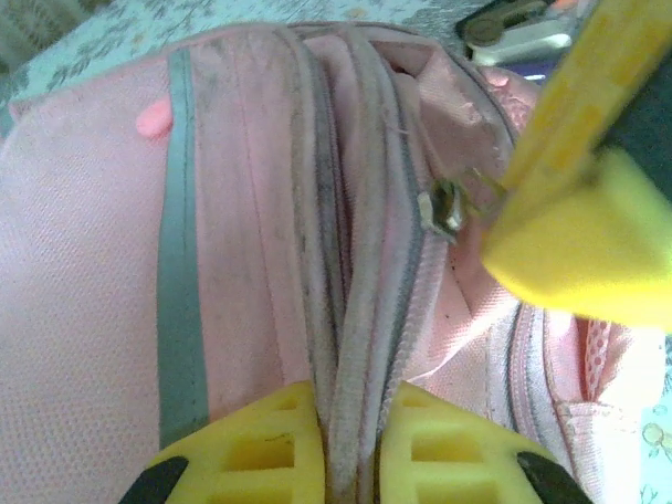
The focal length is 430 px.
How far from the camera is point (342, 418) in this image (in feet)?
0.23

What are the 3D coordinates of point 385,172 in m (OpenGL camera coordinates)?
(0.010, 0.016, -0.089)

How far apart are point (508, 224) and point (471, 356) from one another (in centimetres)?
6.2

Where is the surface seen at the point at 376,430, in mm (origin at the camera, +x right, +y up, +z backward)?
(7, -29, -70)

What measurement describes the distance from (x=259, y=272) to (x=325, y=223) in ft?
0.12

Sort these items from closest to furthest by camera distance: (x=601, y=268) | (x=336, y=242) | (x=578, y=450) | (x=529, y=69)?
(x=601, y=268) → (x=336, y=242) → (x=578, y=450) → (x=529, y=69)

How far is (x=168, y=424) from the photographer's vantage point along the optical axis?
11.4cm

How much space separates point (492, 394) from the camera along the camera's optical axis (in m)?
0.12

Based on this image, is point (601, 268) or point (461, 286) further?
point (461, 286)

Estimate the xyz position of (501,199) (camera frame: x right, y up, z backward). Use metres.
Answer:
(0.032, 0.010, -0.082)

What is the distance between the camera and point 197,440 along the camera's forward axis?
2.73 inches

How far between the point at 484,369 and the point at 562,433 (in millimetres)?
29

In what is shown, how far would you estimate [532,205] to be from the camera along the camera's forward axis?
0.213 feet

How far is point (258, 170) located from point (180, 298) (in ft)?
0.14

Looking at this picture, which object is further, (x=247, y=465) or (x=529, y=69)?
(x=529, y=69)

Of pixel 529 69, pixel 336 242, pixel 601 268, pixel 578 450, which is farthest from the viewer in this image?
pixel 529 69

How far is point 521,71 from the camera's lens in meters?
0.28

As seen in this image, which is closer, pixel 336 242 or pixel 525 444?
pixel 525 444

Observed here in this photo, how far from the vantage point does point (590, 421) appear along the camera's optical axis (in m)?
0.12

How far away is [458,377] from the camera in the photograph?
0.12 m

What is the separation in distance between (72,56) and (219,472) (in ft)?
1.53

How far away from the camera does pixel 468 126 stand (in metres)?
0.13

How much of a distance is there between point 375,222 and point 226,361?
59 mm
